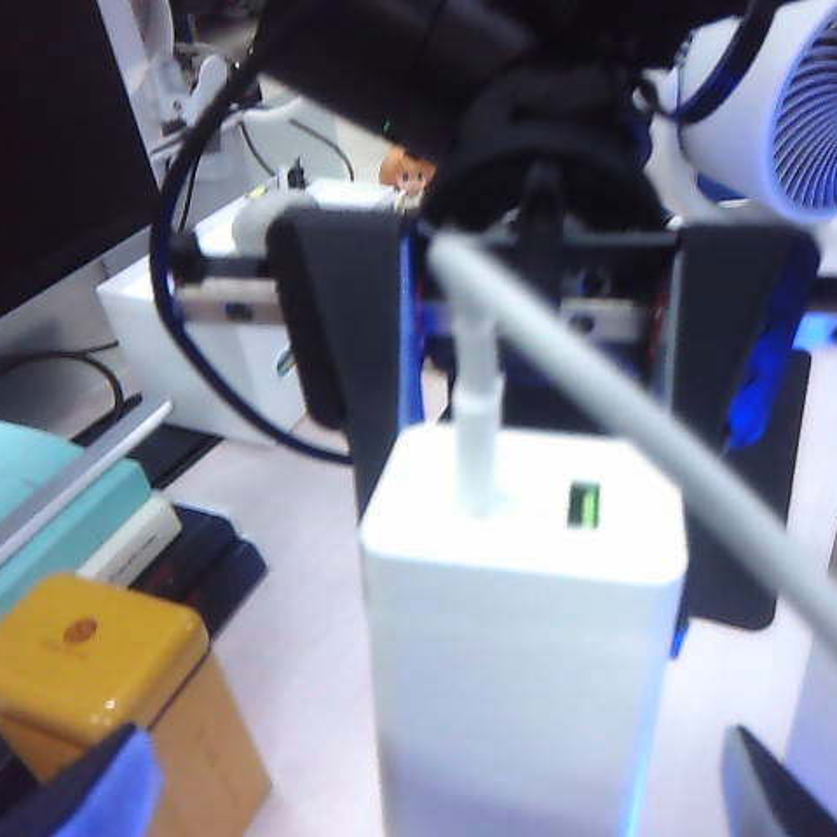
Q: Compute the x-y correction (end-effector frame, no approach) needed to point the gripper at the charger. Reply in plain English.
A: The planar move that aligns the end effector with the charger is 1.1 centimetres to the right and 0.6 centimetres up.
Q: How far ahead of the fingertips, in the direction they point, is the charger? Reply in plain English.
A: The remaining forward travel before the fingers are even with the charger is 0.9 centimetres.
